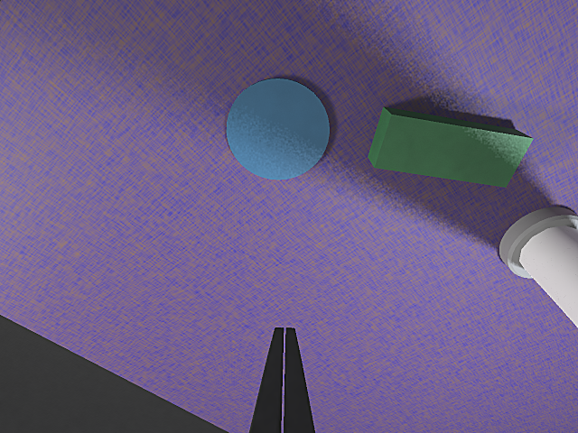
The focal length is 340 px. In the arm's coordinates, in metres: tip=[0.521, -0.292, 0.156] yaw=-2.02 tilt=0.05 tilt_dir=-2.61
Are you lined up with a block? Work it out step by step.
Block: pixel (447, 147)
Spot straight below the gripper: (280, 133)
Gap right in the picture ≈ 0.151 m
Gap up in the picture ≈ -0.003 m
Picture right, in the arm's axes = (cos(yaw), sin(yaw)) = (cos(-2.02), sin(-2.02)) = (-0.434, -0.901)
Picture up, in the arm's axes = (-sin(yaw), cos(yaw)) = (0.901, -0.434)
Move = gap right × picture right + gap up × picture up = 0.151 × (-0.434, -0.901) + (-0.003) × (0.901, -0.434) = (-0.068, -0.135) m
Target = tip + move = (0.521, -0.292) + (-0.068, -0.135) = (0.453, -0.427) m
Distance to move = √((-0.068)² + (-0.135)²) = 0.151 m
Lined up (within 0.02 m)? 0.151 ≥ 0.02, so no
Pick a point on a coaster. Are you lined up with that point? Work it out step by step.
Coaster: pixel (277, 128)
Spot straight below the gripper: (280, 133)
Gap right in the picture ≈ -0.002 m
Gap up in the picture ≈ 0.005 m
Picture right, in the arm's axes = (cos(yaw), sin(yaw)) = (cos(-2.02), sin(-2.02)) = (-0.434, -0.901)
Picture up, in the arm's axes = (-sin(yaw), cos(yaw)) = (0.901, -0.434)
Move = gap right × picture right + gap up × picture up = -0.002 × (-0.434, -0.901) + 0.005 × (0.901, -0.434) = (0.005, 0.000) m
Target = tip + move = (0.521, -0.292) + (0.005, 0.000) = (0.526, -0.292) m
Distance to move = √(0.005² + 0.000²) = 0.005 m
Lined up (within 0.02 m)? 0.005 < 0.02, so yes
